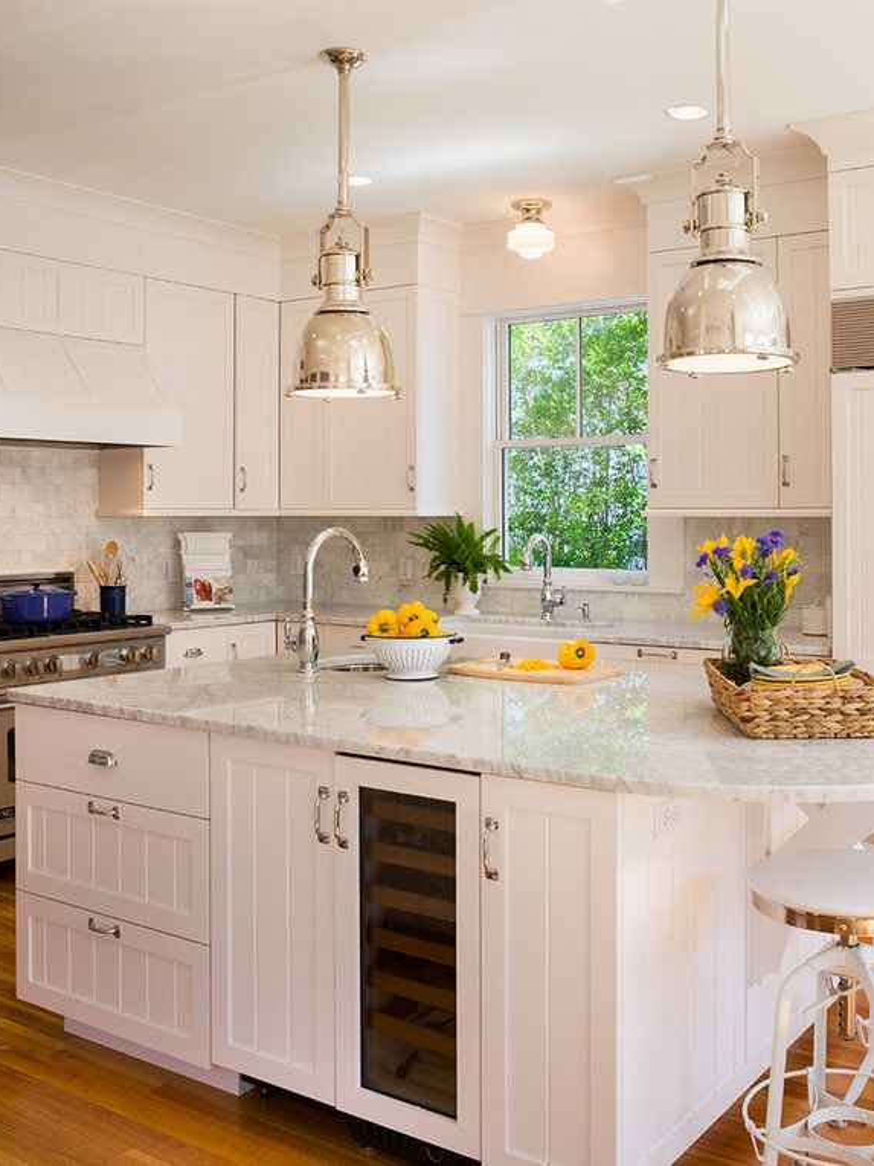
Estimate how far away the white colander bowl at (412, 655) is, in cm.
341.0
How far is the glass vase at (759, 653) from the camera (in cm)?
268.0
